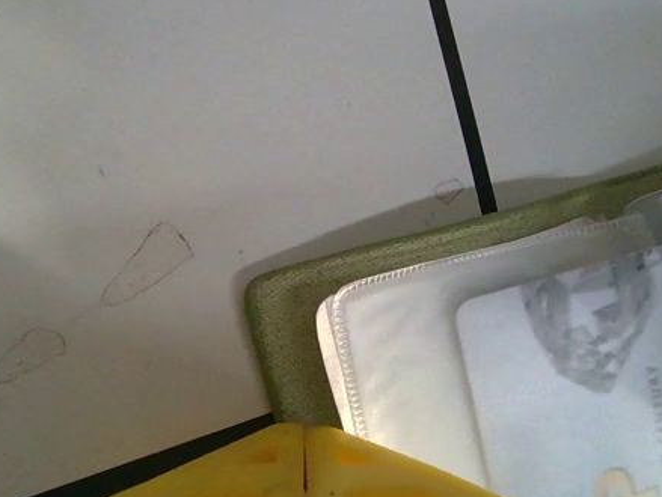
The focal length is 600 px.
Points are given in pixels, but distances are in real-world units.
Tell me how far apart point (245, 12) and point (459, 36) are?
4.4cm

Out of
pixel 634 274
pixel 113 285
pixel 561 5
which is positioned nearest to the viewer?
pixel 113 285

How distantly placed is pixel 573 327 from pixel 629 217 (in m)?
0.025

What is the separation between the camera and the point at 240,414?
0.303 feet

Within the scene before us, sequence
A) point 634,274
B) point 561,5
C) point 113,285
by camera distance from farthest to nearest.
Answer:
point 561,5, point 634,274, point 113,285

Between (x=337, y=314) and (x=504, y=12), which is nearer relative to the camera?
(x=337, y=314)

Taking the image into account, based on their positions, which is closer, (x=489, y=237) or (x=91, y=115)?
(x=91, y=115)

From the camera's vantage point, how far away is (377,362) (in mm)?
99

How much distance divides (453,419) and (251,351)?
0.119ft

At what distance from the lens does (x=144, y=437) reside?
8.6cm

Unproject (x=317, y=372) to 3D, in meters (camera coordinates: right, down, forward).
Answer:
(-0.002, 0.020, 0.097)

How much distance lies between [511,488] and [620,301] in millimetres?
38

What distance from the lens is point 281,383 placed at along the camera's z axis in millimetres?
94

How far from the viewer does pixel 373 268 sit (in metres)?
0.102

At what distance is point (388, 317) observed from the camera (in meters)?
0.100

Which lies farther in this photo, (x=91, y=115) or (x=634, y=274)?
(x=634, y=274)

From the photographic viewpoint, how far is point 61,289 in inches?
3.26

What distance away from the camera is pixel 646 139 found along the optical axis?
13.7cm

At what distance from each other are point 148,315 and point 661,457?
9.5 centimetres

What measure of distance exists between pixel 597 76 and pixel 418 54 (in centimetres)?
4.6

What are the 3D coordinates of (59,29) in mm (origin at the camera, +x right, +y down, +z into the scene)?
(-41, -33, 86)

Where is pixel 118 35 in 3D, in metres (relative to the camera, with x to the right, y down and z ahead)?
(-0.033, -0.033, 0.089)

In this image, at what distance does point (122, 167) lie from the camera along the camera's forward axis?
8.8 centimetres
